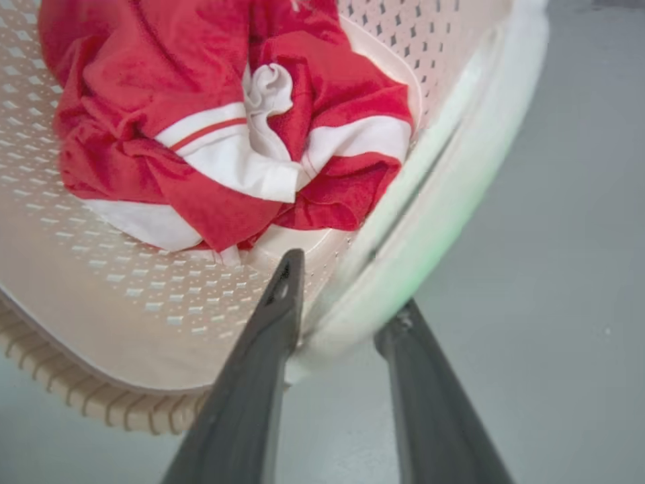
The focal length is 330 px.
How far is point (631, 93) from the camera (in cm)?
23.2
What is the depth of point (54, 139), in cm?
23.4
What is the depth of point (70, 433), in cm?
31.7
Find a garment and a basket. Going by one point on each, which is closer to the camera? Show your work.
Garment: at (232, 125), depth ≈ 20.7 cm
Basket: at (119, 291), depth ≈ 16.9 cm
Comparison: 16.9 < 20.7
Answer: basket
